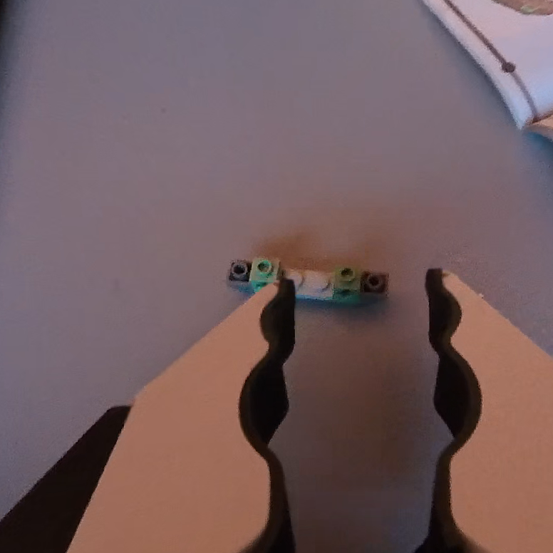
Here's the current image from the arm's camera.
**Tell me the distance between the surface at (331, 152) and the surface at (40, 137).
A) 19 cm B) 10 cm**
B

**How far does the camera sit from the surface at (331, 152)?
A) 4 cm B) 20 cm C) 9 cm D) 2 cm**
B

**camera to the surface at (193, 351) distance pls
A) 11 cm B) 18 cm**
A

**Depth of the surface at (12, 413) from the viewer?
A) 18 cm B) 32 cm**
A

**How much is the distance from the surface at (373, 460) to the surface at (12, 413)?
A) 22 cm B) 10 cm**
B

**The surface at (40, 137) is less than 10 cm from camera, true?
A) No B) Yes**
A

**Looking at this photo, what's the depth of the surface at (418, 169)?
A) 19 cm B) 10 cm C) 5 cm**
A

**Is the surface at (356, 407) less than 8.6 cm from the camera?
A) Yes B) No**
B

